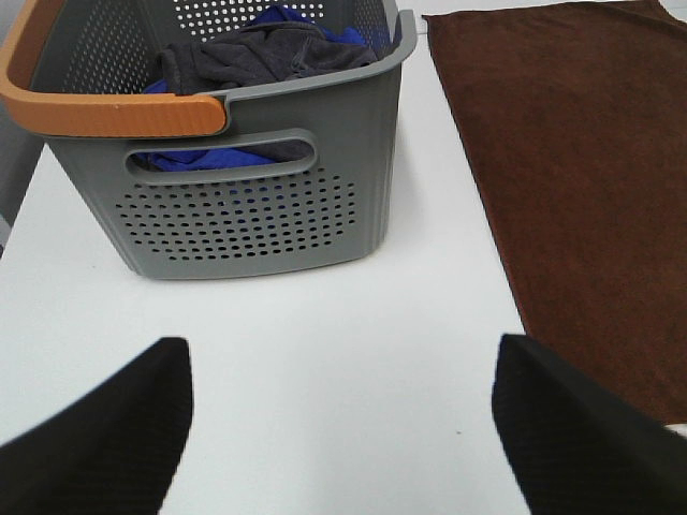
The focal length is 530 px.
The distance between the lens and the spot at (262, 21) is 0.618 metres.
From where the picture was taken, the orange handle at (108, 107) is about 0.303 metres away.
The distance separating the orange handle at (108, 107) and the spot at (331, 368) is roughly 0.232 metres.
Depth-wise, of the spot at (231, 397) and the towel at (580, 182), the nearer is the spot at (231, 397).
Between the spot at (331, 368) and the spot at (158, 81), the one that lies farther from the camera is the spot at (158, 81).
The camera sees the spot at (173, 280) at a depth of 0.456 metres.
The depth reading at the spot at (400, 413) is 0.373 metres.
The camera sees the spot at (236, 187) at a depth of 0.363 metres.
